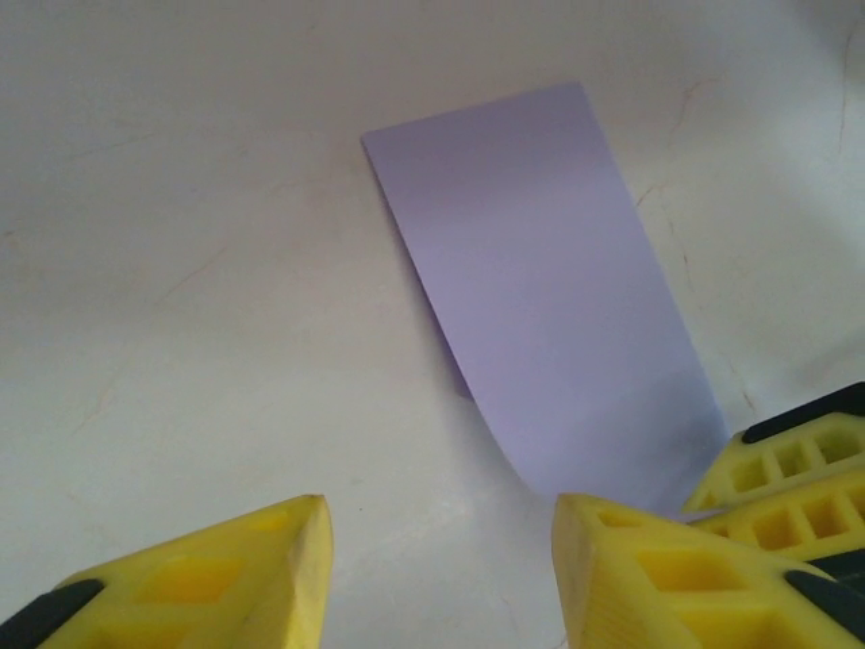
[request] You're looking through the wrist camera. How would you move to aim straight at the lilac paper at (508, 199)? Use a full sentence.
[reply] To face the lilac paper head-on, the hand should translate 1.1 inches right and 1.0 inches up.
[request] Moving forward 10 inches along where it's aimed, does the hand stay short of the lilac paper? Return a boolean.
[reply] false
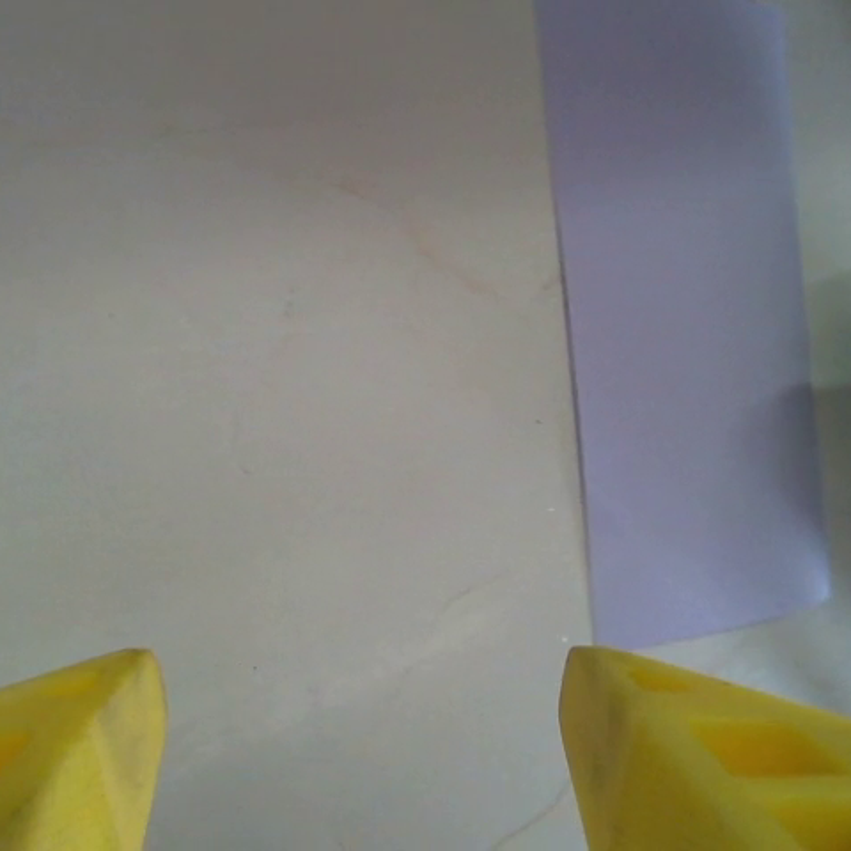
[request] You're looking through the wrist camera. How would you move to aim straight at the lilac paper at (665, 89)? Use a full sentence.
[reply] To face the lilac paper head-on, the hand should translate 3.8 inches right and 2.9 inches up.
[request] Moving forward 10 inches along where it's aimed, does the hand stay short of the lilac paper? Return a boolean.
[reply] false
